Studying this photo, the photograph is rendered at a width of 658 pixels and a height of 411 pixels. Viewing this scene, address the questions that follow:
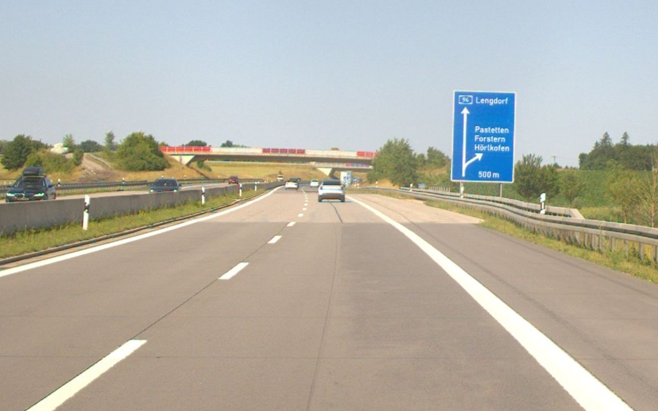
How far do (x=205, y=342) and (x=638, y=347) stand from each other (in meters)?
3.99

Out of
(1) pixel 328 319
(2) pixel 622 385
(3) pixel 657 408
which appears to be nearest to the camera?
(3) pixel 657 408

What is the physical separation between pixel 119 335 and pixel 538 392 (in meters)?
6.00

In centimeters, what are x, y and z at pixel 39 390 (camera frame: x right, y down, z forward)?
(-207, 131, 1413)

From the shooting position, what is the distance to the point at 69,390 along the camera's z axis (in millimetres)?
14089

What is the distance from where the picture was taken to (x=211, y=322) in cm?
2073

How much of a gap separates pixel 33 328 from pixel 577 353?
5657 millimetres

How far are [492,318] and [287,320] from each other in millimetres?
2241

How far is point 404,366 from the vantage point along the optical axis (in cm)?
1612

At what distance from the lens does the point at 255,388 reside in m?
14.4

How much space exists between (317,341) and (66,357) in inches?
108

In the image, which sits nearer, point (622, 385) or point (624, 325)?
point (622, 385)

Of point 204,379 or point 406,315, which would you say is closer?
point 204,379

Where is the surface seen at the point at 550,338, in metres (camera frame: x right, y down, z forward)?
(2.14, 1.27, 18.90)

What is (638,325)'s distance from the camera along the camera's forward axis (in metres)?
20.6

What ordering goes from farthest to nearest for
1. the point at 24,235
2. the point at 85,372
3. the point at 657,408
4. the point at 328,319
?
the point at 24,235
the point at 328,319
the point at 85,372
the point at 657,408

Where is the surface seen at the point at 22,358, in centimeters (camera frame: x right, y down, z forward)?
(-256, 127, 1655)

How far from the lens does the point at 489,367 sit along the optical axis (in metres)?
16.0

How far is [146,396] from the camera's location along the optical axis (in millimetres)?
13794

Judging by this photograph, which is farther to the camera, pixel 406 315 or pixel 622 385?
pixel 406 315

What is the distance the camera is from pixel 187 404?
1335cm

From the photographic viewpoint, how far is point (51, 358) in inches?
654

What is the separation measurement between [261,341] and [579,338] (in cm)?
307
